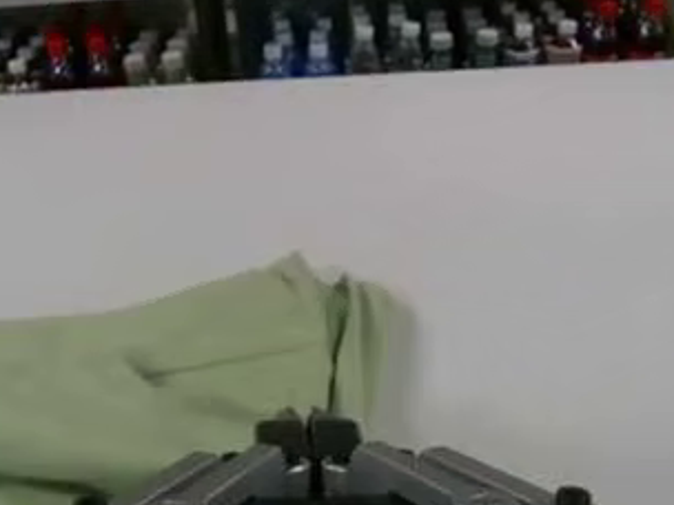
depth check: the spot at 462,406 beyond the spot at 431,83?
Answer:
no
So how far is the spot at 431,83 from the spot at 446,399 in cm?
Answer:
About 33.6cm apart.
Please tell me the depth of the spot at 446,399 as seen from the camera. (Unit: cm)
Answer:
I'd say 30.9cm.
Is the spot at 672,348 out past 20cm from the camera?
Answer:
yes
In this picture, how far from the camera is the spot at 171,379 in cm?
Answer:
About 31.9cm from the camera.
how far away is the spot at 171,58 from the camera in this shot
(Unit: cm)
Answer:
Maybe 130.9cm.
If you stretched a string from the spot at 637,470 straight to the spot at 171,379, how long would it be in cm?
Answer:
About 19.1cm apart.
